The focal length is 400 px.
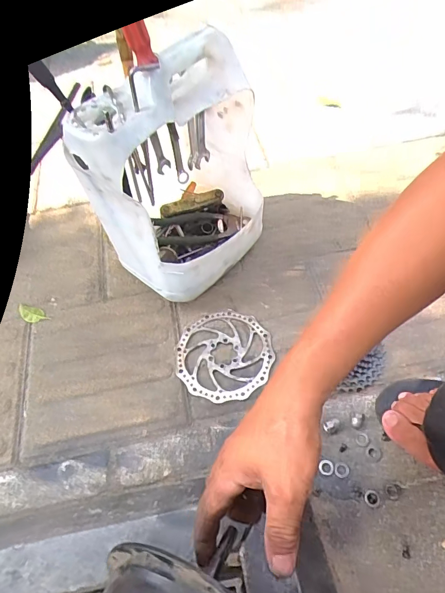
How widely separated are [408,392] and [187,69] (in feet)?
1.653

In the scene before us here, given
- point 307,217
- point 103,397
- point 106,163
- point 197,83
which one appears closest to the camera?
point 106,163

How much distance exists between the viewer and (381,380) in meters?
0.584

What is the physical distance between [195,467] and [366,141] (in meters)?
1.100

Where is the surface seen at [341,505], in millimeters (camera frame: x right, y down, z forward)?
(151, 265, 505)

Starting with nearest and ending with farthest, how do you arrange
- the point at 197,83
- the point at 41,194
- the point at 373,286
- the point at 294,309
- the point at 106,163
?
1. the point at 373,286
2. the point at 106,163
3. the point at 197,83
4. the point at 294,309
5. the point at 41,194

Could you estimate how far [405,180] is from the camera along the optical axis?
2.614 feet

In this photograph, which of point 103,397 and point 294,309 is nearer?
point 103,397

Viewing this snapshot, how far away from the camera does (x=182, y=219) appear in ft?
2.260

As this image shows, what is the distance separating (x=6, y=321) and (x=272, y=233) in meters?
0.482

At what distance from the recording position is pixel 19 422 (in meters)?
0.579

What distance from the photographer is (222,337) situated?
631mm

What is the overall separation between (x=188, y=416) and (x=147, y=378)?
0.087 metres

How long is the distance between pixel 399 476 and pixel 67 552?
0.415 m

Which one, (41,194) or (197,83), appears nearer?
(197,83)

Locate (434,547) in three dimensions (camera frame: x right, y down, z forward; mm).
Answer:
(254, 300, 476)

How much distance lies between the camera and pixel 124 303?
2.217 feet

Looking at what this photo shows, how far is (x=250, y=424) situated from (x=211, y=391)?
26.8 cm

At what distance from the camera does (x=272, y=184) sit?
0.828m

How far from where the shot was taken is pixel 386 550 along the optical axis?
0.478 meters

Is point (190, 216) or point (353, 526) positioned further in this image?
point (190, 216)

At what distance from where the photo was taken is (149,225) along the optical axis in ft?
1.706

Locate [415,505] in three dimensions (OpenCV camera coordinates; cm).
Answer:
(24.1, 26.1, 49.9)
